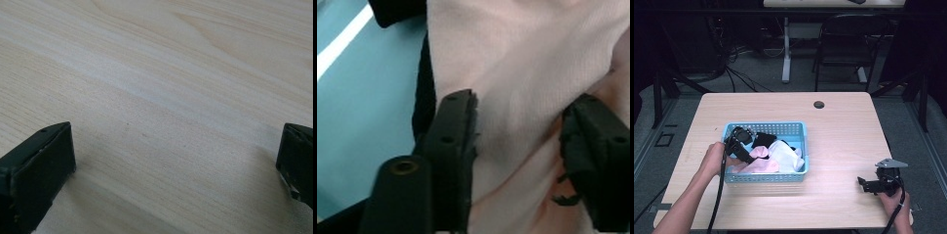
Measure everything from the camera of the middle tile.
Question: Tell me which of the surface at x=341, y=127 and the pink sock at x=531, y=27 sits nearer to the lens.
Answer: pink sock at x=531, y=27

Question: Tell me which of the surface at x=501, y=213 and the surface at x=391, y=168 sits nearer to the lens.
Answer: surface at x=391, y=168

Question: Tell me which of the surface at x=504, y=157 and the surface at x=619, y=153 sits nearer to the lens.
Answer: surface at x=619, y=153

Question: Tell me how far into the scene the surface at x=487, y=230 sits, measured from the camera. Report lengths in inches. No need to be exact. Leave out the unit.
Answer: 4

Question: Give the depth of the surface at x=563, y=110 relative to the camera. Report lengths in inches. No need to be exact. Leave out the unit.
Answer: 3

